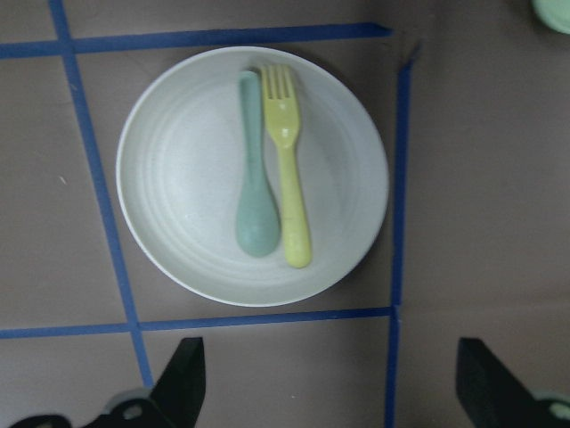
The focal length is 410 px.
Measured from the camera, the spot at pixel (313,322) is 377 mm away.
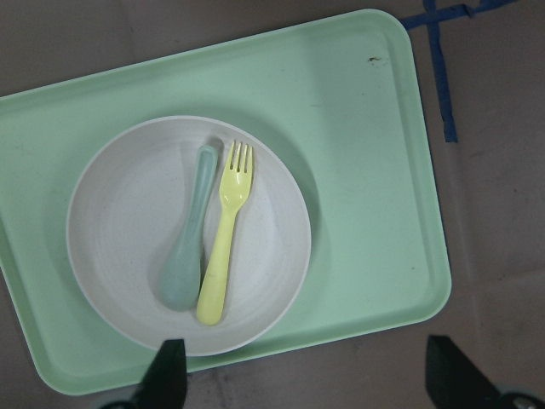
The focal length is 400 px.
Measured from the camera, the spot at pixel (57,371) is 349 mm away.
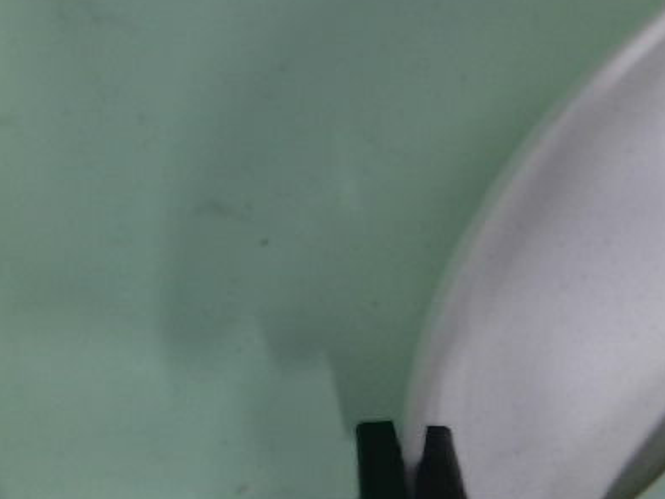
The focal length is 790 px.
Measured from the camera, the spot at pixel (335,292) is 155 mm away.
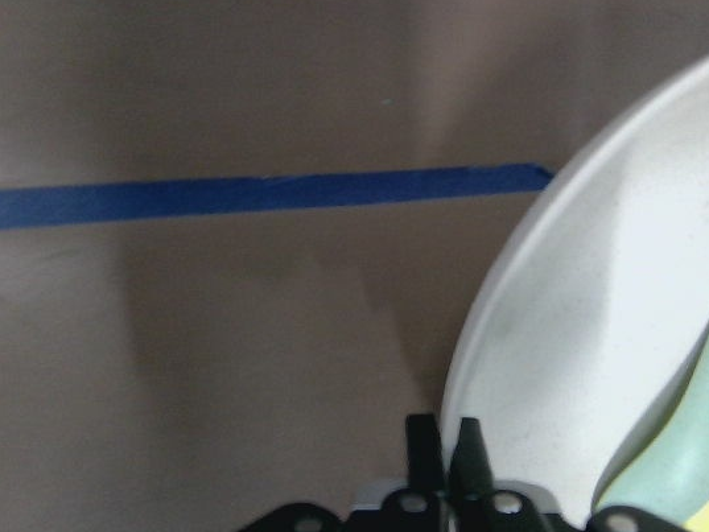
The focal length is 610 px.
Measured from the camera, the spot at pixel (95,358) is 173 mm away.
